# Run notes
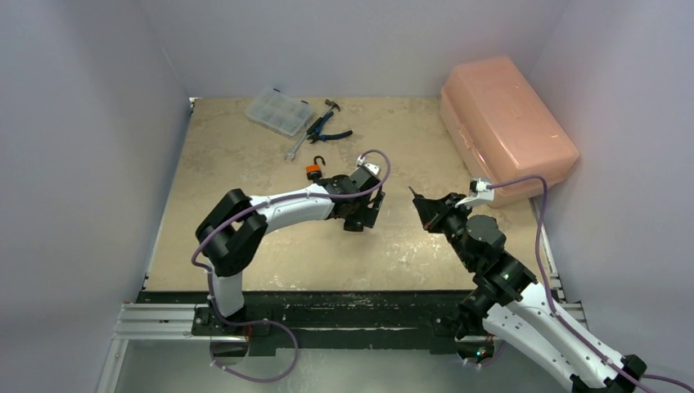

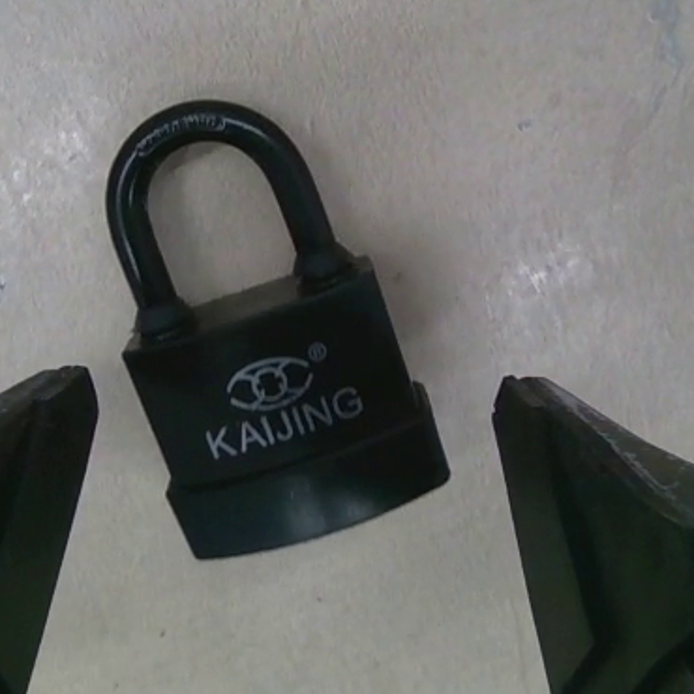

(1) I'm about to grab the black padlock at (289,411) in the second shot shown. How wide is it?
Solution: 5.1 cm.
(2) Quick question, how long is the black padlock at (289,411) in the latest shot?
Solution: 8.8 cm.
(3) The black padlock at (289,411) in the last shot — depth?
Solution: 15.5 cm.
